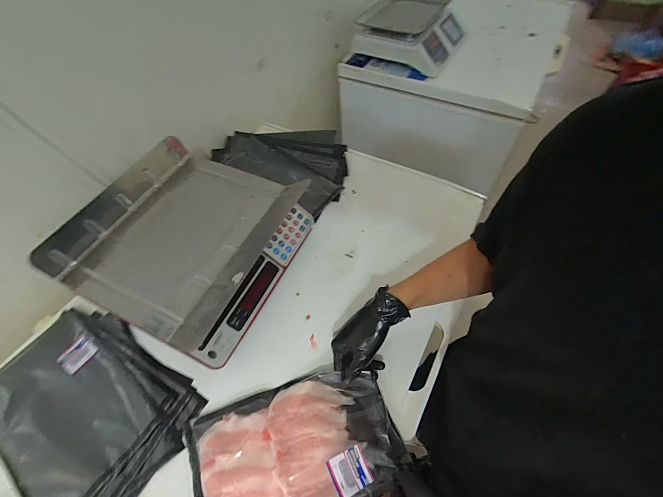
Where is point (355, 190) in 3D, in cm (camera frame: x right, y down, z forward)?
(5.8, -14.1, 75.0)

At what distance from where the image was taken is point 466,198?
71.7 centimetres

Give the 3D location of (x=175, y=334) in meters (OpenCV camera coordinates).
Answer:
(-0.228, 0.125, 0.453)

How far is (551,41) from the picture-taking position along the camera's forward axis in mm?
1061

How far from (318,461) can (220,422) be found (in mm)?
161

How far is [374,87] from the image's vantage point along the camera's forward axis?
3.413 feet

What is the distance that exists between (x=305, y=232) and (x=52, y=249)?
427mm

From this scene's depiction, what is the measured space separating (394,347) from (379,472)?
190 millimetres

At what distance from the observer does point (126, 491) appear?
444 millimetres

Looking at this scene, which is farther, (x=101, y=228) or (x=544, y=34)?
(x=544, y=34)

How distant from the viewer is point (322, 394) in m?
0.490

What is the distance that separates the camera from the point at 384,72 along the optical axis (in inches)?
39.81

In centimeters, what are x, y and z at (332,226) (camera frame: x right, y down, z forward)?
(0.3, -4.7, 67.6)

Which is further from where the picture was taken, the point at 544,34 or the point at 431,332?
the point at 544,34

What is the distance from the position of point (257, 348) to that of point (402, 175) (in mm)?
517

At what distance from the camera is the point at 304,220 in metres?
0.646

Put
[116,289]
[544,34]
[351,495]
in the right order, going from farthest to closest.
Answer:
1. [544,34]
2. [116,289]
3. [351,495]

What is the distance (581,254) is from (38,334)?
922 millimetres

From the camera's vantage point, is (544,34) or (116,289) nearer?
(116,289)

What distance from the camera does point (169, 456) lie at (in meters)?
0.459

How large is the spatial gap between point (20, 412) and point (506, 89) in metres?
1.474

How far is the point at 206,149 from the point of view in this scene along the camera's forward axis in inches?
33.22

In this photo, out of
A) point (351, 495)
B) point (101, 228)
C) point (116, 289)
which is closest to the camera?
point (351, 495)
